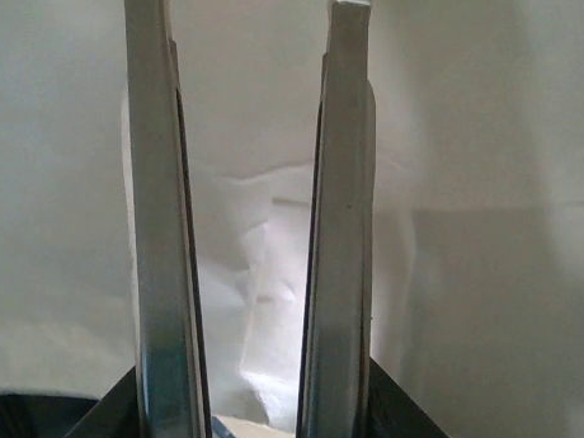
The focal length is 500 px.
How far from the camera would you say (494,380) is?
0.196 m

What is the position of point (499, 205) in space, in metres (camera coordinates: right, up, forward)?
(0.072, 0.005, 0.180)

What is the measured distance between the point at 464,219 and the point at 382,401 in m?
0.121

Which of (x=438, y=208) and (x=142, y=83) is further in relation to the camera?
(x=438, y=208)

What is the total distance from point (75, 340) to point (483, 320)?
0.756 feet

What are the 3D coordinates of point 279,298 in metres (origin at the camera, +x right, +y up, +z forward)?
(-0.006, -0.039, 0.246)

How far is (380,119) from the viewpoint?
19.6 cm

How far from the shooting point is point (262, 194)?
237 mm

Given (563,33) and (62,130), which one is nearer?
(563,33)

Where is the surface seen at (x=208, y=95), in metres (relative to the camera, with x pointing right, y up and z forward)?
(-0.041, 0.060, 0.240)

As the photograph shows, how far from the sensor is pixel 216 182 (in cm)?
25.1

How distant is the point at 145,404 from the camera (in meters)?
0.076

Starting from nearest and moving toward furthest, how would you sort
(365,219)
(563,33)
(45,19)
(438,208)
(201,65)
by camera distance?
1. (365,219)
2. (563,33)
3. (438,208)
4. (201,65)
5. (45,19)

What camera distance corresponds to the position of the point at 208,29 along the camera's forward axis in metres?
0.230

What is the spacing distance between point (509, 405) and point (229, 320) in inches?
5.36

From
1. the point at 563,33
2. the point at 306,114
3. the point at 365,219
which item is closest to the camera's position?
the point at 365,219

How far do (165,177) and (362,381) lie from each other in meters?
0.047

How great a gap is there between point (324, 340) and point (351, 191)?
0.084 feet

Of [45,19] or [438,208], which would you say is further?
[45,19]

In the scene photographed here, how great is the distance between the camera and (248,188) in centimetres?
24.0

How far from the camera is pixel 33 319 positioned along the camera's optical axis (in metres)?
0.294

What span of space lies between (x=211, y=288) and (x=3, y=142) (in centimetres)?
16.1

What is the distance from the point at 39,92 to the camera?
11.22 inches
